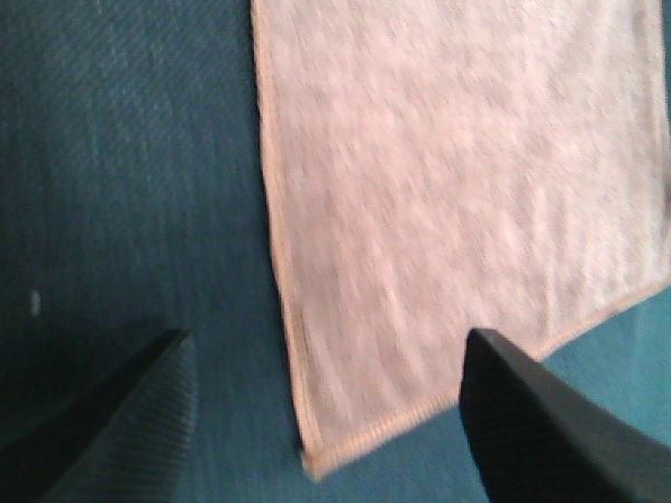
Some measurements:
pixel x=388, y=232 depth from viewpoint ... 18.9 cm.
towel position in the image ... x=455, y=193
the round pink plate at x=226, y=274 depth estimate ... Not in the image.
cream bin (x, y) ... Cream bin not visible.
